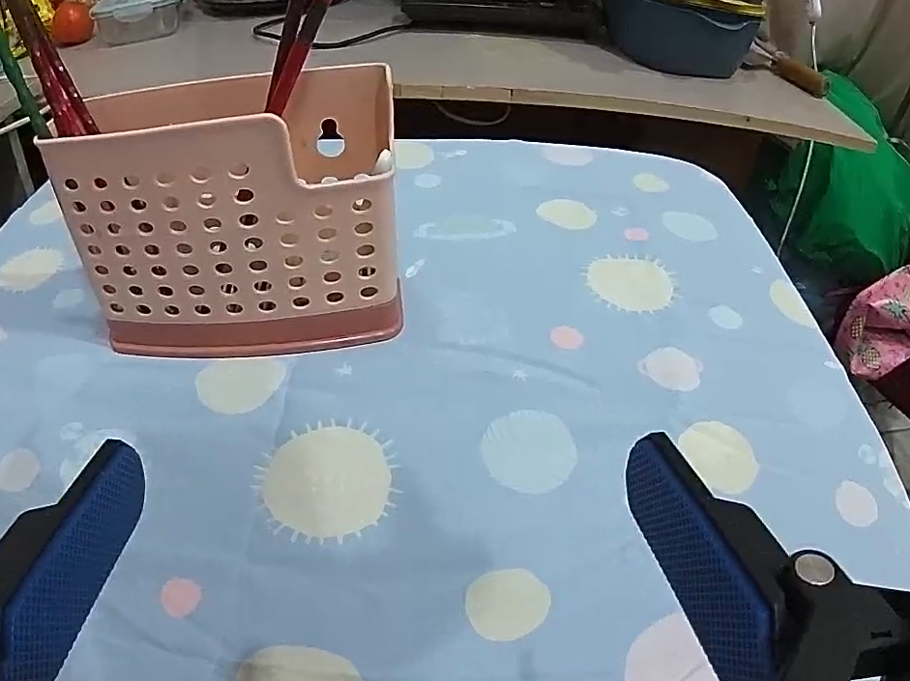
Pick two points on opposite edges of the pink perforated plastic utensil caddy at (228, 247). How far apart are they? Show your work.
Physical size ~ 16.0 cm
Edge pixels: (211, 80), (240, 355)
Size in pixels = sqrt((240 - 211)**2 + (355 - 80)**2) = 277 px
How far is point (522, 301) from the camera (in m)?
0.372
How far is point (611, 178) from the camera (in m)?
0.505
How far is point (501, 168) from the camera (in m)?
0.519
